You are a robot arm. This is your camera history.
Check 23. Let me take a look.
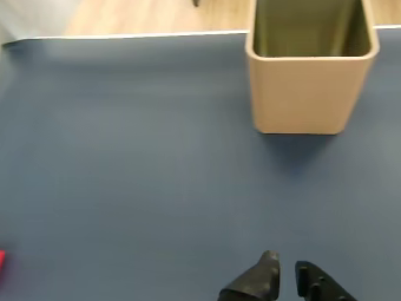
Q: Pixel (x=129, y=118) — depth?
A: Close to 28.6 centimetres.
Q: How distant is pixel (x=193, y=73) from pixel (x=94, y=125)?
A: My estimate is 10.5 centimetres.
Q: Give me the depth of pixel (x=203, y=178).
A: It's roughly 24.9 centimetres from the lens.
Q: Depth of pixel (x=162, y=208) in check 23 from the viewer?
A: Estimated at 24.8 centimetres.
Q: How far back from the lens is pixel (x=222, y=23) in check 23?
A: It's about 141.0 centimetres away.
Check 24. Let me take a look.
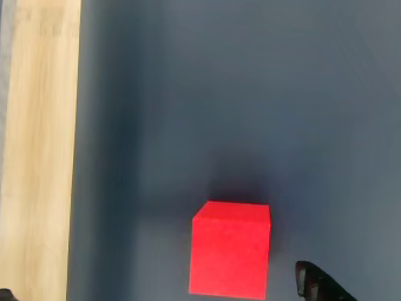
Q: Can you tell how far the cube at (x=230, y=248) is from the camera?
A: 12.0 centimetres from the camera.
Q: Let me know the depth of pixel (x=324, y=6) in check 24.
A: Estimated at 14.2 centimetres.
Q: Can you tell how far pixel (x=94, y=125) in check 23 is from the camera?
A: 29.0 centimetres or so.
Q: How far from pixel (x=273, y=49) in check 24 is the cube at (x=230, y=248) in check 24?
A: I get 10.1 centimetres.
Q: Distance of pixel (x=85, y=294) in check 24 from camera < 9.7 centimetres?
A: nope
